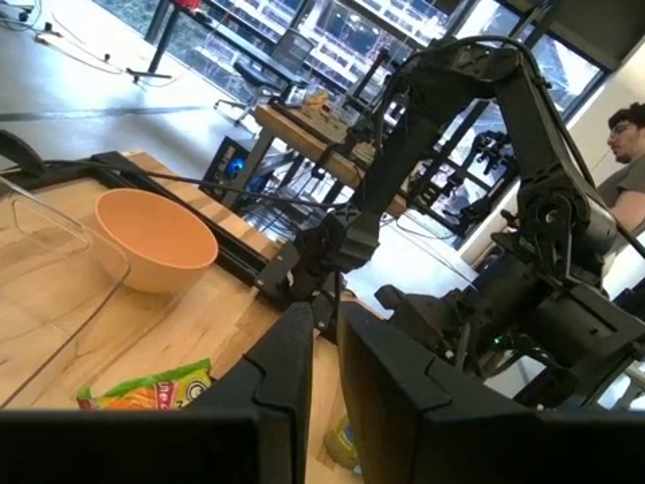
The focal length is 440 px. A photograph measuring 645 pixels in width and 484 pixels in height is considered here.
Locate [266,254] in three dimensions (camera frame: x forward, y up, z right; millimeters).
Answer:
(738, -22, -96)

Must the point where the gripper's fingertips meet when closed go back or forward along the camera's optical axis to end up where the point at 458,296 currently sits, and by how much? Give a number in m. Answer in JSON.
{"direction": "forward", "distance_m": 0.326}

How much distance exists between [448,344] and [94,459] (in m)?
0.40

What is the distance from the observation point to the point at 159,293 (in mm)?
521

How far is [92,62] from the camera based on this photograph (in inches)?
146.40

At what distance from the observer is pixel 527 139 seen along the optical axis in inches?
17.25

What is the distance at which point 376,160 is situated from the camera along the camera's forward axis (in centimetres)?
58.5

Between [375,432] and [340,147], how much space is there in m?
1.87

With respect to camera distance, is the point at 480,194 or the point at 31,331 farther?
the point at 480,194

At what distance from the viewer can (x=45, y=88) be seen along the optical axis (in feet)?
9.29

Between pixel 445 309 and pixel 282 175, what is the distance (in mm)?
2662

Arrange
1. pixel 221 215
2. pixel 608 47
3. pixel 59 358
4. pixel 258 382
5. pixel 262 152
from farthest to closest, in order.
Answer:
pixel 608 47, pixel 262 152, pixel 221 215, pixel 59 358, pixel 258 382

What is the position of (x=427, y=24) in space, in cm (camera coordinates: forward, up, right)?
(388.6, 189.6, 91.4)

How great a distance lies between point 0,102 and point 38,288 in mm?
2618

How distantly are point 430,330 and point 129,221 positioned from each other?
379 millimetres

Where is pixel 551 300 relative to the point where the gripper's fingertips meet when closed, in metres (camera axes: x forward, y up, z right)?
(0.278, -0.030, 0.194)

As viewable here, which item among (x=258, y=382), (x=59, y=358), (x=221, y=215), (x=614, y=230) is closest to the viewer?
(x=258, y=382)

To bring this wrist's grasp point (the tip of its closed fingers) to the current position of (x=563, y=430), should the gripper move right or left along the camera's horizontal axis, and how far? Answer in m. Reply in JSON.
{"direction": "right", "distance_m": 0.018}

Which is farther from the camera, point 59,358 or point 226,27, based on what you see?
point 226,27

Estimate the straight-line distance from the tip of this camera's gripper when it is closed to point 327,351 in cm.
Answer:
53.7

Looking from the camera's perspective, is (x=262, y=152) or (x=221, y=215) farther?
(x=262, y=152)

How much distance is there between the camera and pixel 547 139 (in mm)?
424

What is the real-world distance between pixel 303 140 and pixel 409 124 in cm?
131.9

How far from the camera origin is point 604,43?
158.57 inches

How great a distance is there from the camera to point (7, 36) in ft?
10.43

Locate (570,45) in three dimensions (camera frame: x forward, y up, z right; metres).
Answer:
(4.114, 1.785, 2.239)

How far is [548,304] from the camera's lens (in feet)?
1.27
